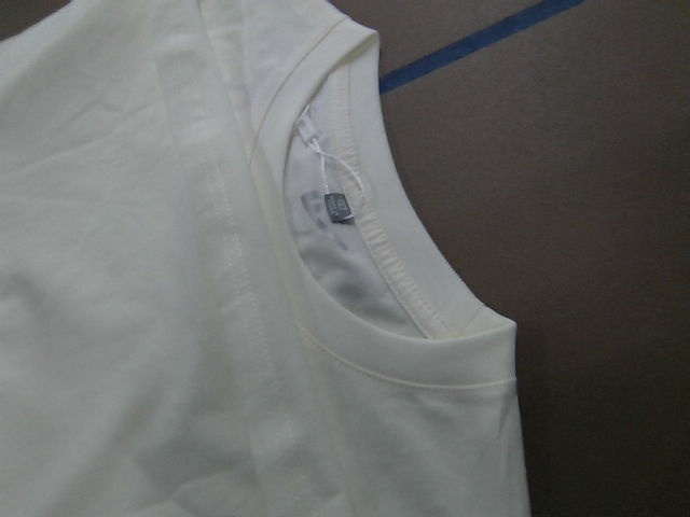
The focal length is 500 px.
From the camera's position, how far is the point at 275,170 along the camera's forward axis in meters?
0.260

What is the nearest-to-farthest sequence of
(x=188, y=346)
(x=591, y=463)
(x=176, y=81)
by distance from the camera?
1. (x=591, y=463)
2. (x=188, y=346)
3. (x=176, y=81)

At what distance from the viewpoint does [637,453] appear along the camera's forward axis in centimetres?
18.8

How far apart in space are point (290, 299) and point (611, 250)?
0.144 m

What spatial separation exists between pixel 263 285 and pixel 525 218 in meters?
0.126

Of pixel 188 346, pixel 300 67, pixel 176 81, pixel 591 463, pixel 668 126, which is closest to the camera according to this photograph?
pixel 591 463

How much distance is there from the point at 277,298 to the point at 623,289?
15.2cm

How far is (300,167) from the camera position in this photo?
0.256 meters

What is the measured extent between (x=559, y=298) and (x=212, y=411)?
0.545ft

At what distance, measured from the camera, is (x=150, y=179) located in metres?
0.285

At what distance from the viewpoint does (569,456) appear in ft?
0.635

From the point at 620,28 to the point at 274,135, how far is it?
175 mm

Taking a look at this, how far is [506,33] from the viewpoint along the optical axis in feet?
0.807

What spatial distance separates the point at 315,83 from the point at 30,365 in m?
0.223

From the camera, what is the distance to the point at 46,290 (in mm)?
288

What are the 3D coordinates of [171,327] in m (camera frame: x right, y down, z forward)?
(-0.089, 0.036, 0.255)

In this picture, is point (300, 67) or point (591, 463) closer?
point (591, 463)

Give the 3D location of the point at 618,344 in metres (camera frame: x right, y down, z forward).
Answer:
(0.109, 0.035, 0.199)

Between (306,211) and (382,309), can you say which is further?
(306,211)

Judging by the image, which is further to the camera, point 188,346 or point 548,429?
point 188,346

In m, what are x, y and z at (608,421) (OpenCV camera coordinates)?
(0.102, 0.064, 0.193)

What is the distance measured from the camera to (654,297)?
199 mm

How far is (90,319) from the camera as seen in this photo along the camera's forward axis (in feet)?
0.896
